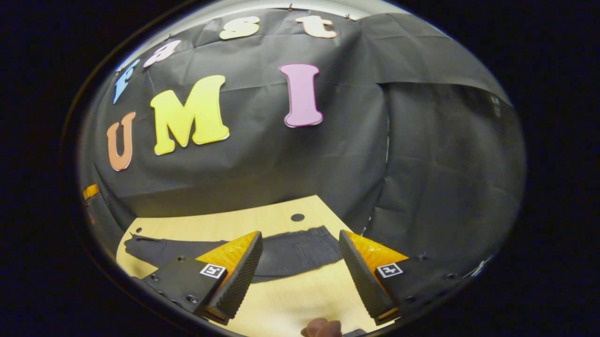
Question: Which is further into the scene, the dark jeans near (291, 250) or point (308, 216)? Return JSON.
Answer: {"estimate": "point (308, 216)"}

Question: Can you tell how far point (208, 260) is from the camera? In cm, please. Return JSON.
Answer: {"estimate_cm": 7.2}

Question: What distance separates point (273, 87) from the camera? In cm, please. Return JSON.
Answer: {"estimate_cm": 48.4}

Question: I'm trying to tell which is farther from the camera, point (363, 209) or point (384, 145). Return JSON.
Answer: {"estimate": "point (363, 209)"}

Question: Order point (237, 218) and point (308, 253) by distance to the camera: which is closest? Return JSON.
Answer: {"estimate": "point (308, 253)"}

